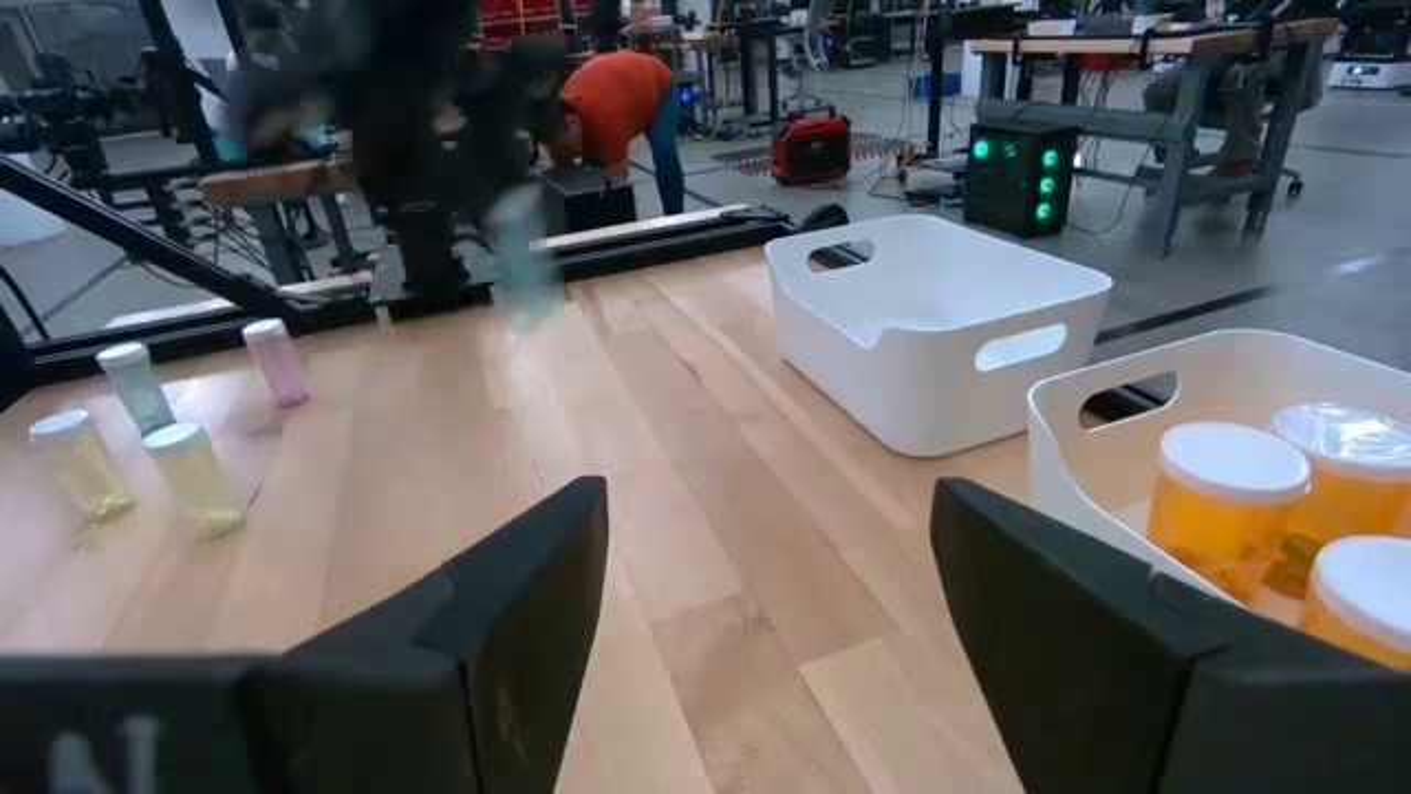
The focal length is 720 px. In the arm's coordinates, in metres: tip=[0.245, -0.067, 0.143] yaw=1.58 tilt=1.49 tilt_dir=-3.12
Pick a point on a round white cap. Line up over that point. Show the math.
Round white cap: at (1363, 563)
Spot straight below the gripper: below the picture
Offset right in the picture ≈ 0.182 m
Offset up in the picture ≈ 0.084 m
Picture right, in the arm's axes = (cos(yaw), sin(yaw)) = (cos(1.58), sin(1.58)) = (-0.009, 1.000)
Picture up, in the arm's axes = (-sin(yaw), cos(yaw)) = (-1.000, -0.009)
Move = offset right * picture right + offset up * picture up = 0.182 * (-0.009, 1.000) + 0.084 * (-1.000, -0.009) = (-0.086, 0.181) m
New position = tip + move = (0.245, -0.067) + (-0.086, 0.181) = (0.159, 0.114) m
Distance to move = sqrt((-0.086)^2 + 0.181^2) = 0.200 m
Lined up before moving (within 0.02 m)? 0.200 >= 0.02, so no
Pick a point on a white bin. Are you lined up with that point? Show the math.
White bin: at (922, 331)
Spot straight below the gripper: below the picture
Offset right in the picture ≈ 0.090 m
Offset up in the picture ≈ 0.240 m
Picture right, in the arm's axes = (cos(yaw), sin(yaw)) = (cos(1.58), sin(1.58)) = (-0.009, 1.000)
Picture up, in the arm's axes = (-sin(yaw), cos(yaw)) = (-1.000, -0.009)
Move = offset right * picture right + offset up * picture up = 0.090 * (-0.009, 1.000) + 0.240 * (-1.000, -0.009) = (-0.241, 0.088) m
New position = tip + move = (0.245, -0.067) + (-0.241, 0.088) = (0.004, 0.021) m
Distance to move = sqrt((-0.241)^2 + 0.088^2) = 0.257 m
Lined up (within 0.02 m)? 0.257 >= 0.02, so no
